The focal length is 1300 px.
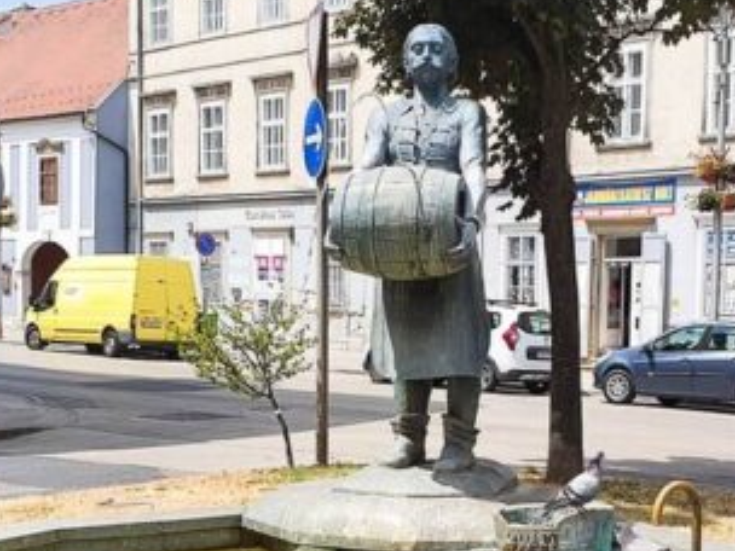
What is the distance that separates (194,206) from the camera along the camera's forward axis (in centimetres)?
4120

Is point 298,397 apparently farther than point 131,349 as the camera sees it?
No

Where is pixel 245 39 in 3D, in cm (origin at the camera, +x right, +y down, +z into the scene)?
(-355, -693, 3940)

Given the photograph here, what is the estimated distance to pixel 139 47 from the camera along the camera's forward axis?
42721mm

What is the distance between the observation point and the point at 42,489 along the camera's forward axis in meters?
10.8

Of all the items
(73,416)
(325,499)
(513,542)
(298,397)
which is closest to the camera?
(513,542)

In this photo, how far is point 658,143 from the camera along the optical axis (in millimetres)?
29137

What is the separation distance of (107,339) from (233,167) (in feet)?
28.3

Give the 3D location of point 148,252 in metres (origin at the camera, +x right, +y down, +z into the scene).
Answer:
(-7.09, -0.70, 43.26)

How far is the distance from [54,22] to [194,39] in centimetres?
1064

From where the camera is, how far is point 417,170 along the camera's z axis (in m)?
6.00

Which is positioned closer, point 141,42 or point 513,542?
point 513,542

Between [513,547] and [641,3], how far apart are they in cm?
728

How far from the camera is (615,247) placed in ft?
99.4

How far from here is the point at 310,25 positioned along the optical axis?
11.0 metres

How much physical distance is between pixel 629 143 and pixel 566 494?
25.5 metres

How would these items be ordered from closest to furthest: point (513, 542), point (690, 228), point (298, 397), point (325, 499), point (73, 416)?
point (513, 542) → point (325, 499) → point (73, 416) → point (298, 397) → point (690, 228)

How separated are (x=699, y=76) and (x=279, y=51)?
14.1 metres

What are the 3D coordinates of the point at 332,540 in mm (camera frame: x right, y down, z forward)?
(-166, 1261, 6126)

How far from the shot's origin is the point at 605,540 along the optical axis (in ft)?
16.6

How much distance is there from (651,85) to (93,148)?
20.1 metres

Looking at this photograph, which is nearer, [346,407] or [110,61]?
[346,407]

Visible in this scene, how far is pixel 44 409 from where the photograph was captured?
18.7m
